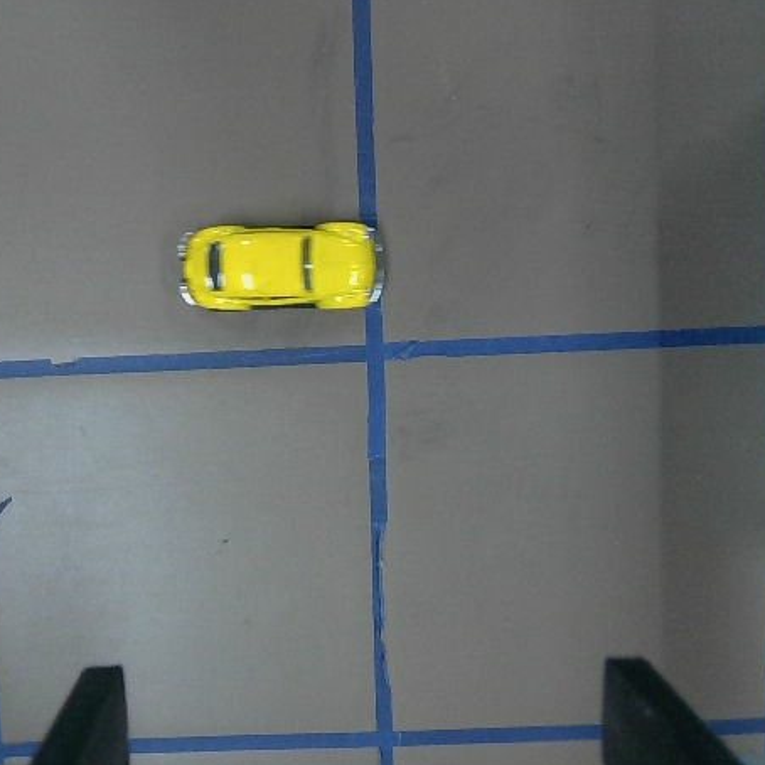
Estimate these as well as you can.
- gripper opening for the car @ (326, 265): 4.3 centimeters
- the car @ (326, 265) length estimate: 11.3 centimeters
